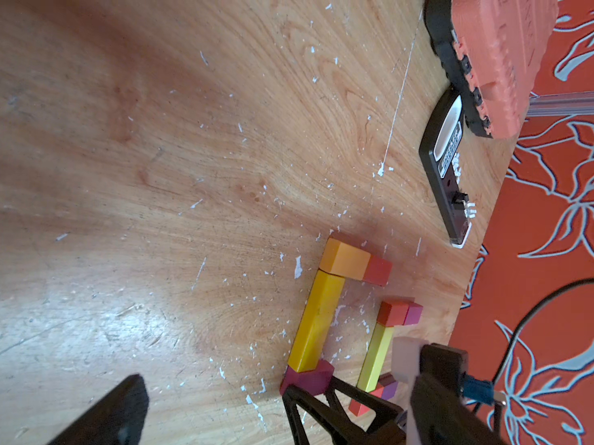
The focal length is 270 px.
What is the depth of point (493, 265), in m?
0.707
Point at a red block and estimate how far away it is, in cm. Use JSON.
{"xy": [312, 380], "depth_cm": 27.0}
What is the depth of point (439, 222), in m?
0.438
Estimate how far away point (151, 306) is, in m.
0.160
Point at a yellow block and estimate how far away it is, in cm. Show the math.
Pixel: (328, 285)
Edge pixels: (299, 372), (331, 274)
Size in the image = √((331 − 299)² + (372 − 274)²) = 103 px
Actual size ≈ 9.2 cm
Distance from the camera = focal length × actual size ÷ size in the image = 270 × 9.2 ÷ 103 = 24.1 cm
